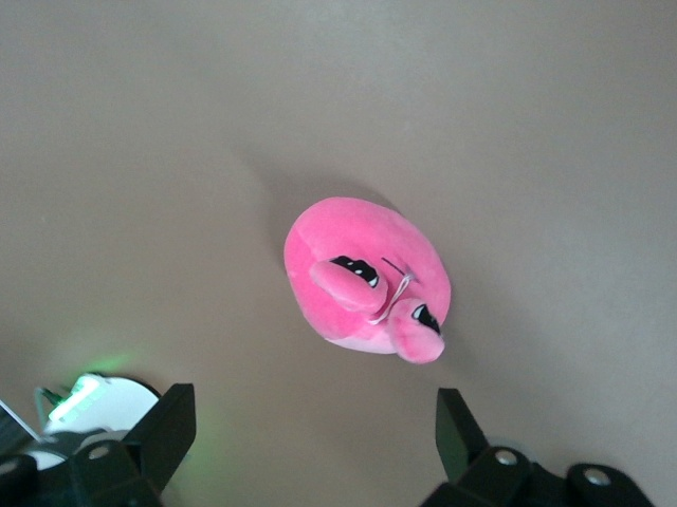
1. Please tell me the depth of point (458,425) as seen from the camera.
0.123 metres.
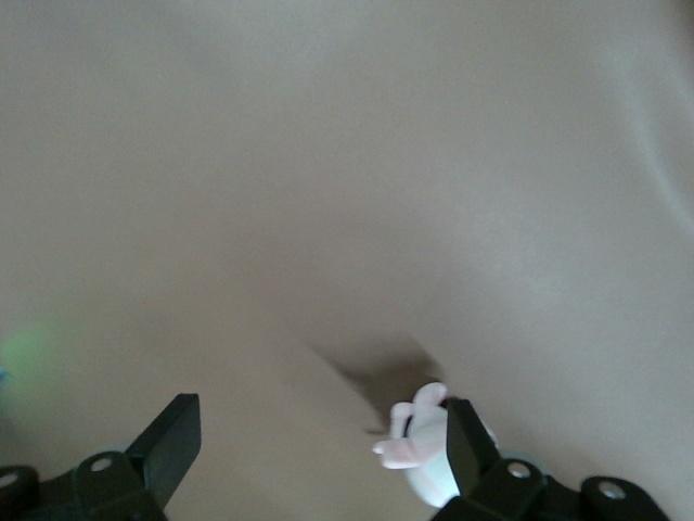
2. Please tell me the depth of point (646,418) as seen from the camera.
0.630 metres.
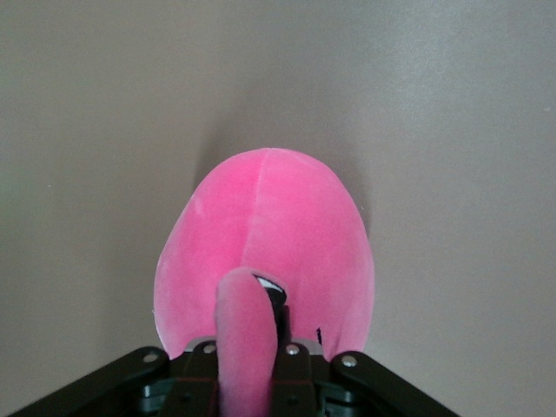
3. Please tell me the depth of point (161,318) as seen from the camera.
0.185 metres.
